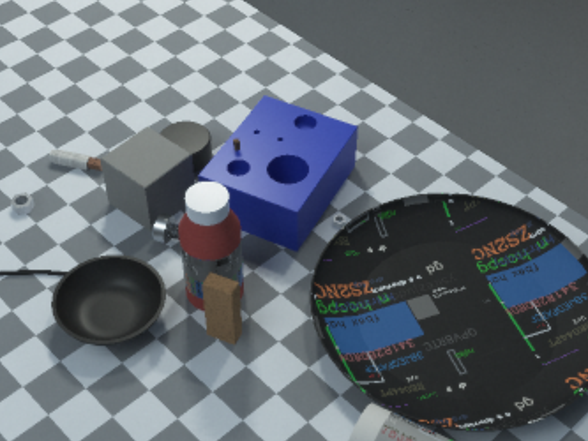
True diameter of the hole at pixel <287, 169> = 1.3 inches
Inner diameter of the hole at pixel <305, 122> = 0.7 inches
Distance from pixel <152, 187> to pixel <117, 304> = 3.7 inches
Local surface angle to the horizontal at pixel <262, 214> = 90°
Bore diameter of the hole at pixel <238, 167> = 0.7 inches
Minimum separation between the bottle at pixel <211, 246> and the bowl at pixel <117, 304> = 0.6 inches
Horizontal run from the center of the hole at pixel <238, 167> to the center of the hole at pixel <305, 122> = 3.0 inches
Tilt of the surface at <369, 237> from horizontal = 25°
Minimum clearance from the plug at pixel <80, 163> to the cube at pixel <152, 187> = 1.2 inches
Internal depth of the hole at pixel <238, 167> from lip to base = 0.4 inches
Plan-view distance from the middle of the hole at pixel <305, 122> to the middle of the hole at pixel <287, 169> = 2.3 inches
